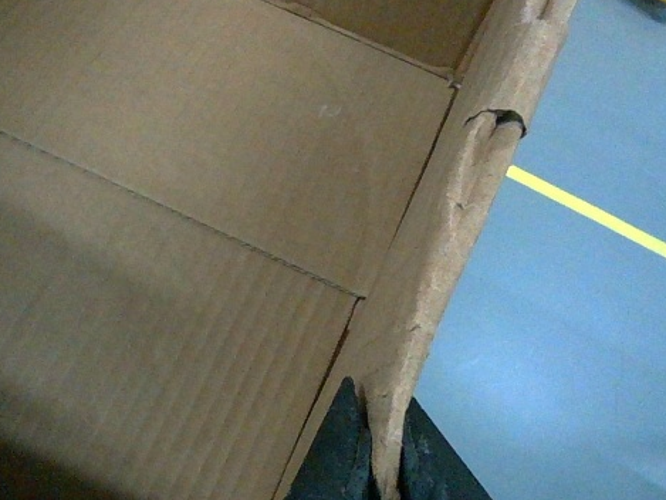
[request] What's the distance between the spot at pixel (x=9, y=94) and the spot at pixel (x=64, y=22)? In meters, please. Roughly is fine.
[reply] 0.05 m
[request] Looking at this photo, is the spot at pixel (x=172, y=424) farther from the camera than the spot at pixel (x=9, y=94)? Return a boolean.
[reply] False
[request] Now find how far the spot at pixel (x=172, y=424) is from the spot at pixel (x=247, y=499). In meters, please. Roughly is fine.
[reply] 0.05 m
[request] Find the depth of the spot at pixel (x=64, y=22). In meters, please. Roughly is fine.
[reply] 0.31 m
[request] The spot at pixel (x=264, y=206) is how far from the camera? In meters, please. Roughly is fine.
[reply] 0.29 m
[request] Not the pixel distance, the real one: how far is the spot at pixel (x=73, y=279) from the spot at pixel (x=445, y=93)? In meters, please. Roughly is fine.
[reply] 0.22 m
